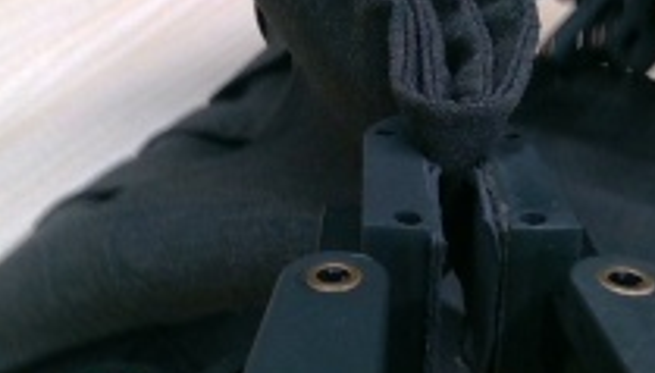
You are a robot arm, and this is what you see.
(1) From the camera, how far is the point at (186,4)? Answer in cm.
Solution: 38.5
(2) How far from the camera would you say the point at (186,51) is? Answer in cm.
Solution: 35.7
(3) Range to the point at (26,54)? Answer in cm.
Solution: 34.5
